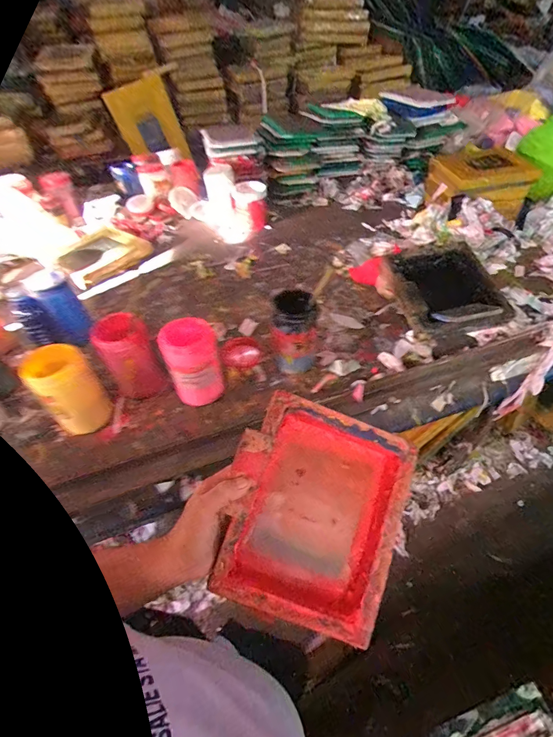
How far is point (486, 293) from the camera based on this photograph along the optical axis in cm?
86.2

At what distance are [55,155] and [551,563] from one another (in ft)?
9.160

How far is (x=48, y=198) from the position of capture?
1.195m

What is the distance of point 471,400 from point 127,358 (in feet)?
2.708

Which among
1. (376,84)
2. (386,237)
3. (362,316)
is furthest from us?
(376,84)

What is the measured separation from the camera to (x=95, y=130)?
1.504m

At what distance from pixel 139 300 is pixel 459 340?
839 mm

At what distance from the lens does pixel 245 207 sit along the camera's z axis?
118.8 cm

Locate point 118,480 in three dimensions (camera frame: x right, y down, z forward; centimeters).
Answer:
(-28.3, 20.0, 63.0)

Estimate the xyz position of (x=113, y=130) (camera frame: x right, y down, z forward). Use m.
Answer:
(-0.692, -1.006, 1.490)

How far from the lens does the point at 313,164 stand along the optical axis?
133.0 centimetres

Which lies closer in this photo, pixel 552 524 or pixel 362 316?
pixel 362 316

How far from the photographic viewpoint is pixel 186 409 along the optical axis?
725 mm

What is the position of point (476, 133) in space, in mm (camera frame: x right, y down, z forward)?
(823, -965, 1446)

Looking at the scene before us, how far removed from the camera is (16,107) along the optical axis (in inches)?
54.91

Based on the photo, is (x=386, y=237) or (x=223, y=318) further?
(x=386, y=237)

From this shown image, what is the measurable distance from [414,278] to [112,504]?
2.877ft

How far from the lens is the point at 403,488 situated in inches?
18.86

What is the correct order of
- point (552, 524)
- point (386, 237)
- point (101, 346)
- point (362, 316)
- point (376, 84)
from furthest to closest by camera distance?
1. point (376, 84)
2. point (552, 524)
3. point (386, 237)
4. point (362, 316)
5. point (101, 346)

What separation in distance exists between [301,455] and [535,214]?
117.0cm

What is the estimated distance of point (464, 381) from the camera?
2.884 feet

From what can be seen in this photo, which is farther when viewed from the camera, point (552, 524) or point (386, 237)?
point (552, 524)

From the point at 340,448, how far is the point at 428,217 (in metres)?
0.897
